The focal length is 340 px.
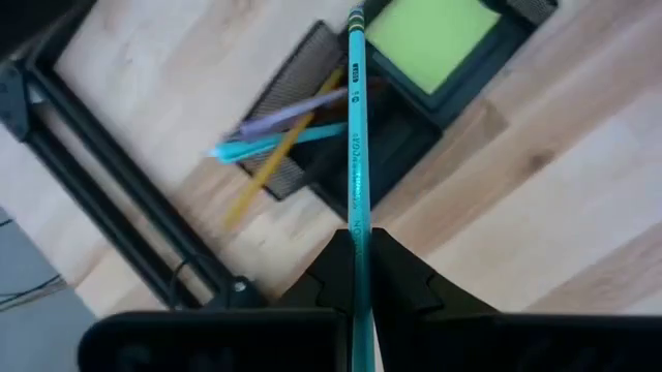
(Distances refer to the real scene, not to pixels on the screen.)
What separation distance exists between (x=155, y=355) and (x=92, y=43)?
16.20 inches

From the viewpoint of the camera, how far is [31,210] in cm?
38.6

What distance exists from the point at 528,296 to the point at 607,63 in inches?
7.62

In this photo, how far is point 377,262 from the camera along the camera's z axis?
0.083m

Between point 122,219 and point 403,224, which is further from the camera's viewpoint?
point 122,219

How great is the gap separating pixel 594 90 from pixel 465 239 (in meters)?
0.150

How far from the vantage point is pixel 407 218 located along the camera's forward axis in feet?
0.978

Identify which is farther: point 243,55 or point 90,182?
point 90,182

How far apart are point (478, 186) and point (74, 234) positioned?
432mm

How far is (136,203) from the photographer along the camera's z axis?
33.4 centimetres

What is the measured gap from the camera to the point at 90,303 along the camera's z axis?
15.51 inches

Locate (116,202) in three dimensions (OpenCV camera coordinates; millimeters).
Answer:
(-229, 13, 351)

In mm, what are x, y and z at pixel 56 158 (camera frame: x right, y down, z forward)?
(-290, -32, 347)

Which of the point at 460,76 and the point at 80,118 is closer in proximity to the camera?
the point at 460,76

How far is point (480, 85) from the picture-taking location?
26.3cm

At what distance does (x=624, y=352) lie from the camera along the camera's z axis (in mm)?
36

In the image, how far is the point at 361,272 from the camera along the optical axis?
9.3 cm
